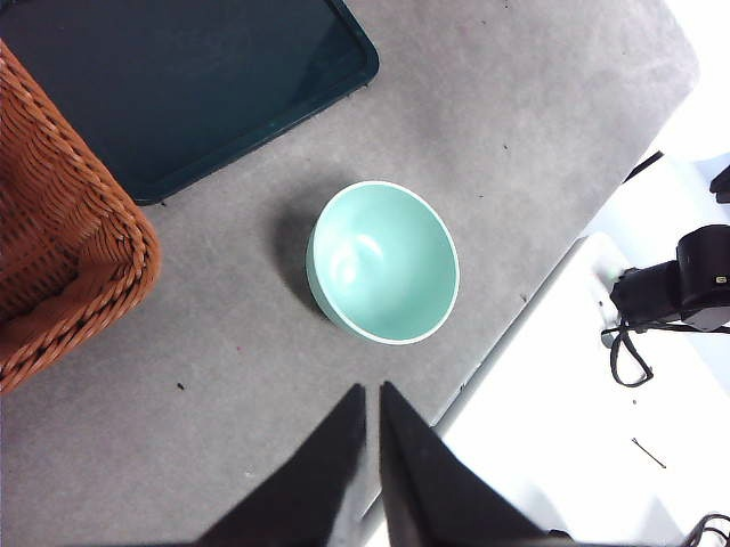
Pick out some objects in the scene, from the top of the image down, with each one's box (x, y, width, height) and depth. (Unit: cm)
- dark tray: [0, 0, 379, 204]; 37.1 cm
- brown wicker basket: [0, 40, 161, 354]; 30.6 cm
- mint green cup: [306, 181, 154, 164]; 42.5 cm

